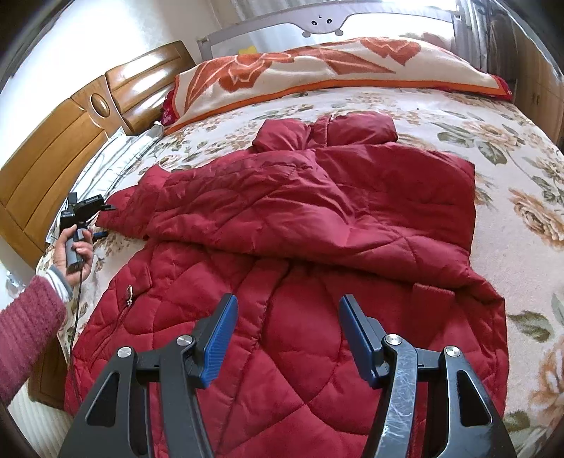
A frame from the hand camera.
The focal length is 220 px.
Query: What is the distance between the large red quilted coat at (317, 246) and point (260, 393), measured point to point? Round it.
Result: 12 cm
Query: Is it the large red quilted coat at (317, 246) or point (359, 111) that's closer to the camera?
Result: the large red quilted coat at (317, 246)
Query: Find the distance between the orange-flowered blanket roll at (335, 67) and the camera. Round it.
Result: 57 cm
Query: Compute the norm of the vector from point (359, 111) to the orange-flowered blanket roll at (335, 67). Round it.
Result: 33 cm
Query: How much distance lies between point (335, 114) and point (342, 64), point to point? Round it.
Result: 35 cm
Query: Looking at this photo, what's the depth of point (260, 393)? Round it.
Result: 12 cm
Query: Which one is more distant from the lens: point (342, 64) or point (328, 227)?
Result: point (342, 64)
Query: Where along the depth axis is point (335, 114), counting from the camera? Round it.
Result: 44 cm
